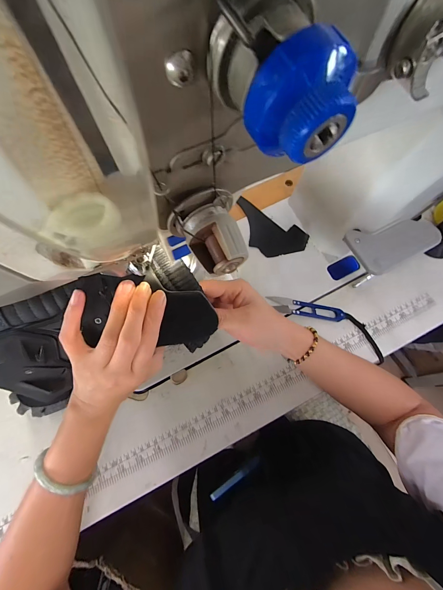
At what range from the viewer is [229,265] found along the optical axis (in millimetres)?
104

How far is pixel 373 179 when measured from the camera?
0.280 m

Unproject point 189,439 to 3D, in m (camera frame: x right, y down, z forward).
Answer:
(-0.043, 0.197, 0.360)

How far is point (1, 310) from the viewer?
0.211m

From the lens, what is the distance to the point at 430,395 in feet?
4.008

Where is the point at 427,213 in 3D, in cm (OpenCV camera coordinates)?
(37.8, -15.0, 48.6)

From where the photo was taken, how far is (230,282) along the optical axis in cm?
26.7

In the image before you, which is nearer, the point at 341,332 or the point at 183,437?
the point at 183,437

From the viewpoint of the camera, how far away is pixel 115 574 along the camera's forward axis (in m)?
0.419

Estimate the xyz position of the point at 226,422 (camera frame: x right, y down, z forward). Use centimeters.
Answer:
(0.6, 17.7, 36.6)

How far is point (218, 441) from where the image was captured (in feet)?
1.171

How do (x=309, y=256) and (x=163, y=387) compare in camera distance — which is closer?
(x=163, y=387)

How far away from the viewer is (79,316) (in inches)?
8.60

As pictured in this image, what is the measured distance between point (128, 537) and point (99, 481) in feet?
0.877

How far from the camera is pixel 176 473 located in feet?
1.132

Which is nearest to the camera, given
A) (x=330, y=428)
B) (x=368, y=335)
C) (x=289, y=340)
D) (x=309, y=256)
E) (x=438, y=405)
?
(x=289, y=340)

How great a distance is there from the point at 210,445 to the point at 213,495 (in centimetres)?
10.0

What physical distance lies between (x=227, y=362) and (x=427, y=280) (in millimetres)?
358

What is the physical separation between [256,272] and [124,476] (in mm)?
347

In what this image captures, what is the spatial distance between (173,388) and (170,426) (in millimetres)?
51

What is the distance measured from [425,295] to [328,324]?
16.9 centimetres

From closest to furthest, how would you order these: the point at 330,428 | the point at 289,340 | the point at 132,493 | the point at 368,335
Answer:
the point at 289,340 → the point at 132,493 → the point at 368,335 → the point at 330,428

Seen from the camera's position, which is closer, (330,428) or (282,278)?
(282,278)
